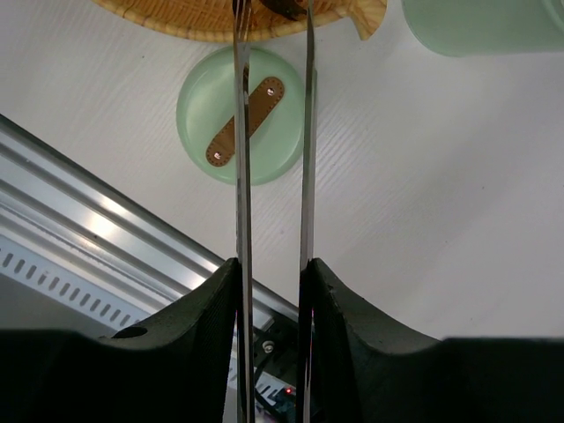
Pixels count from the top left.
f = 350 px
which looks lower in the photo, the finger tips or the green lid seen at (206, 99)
the finger tips
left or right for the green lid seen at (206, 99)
left
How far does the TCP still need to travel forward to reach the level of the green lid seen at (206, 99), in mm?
151
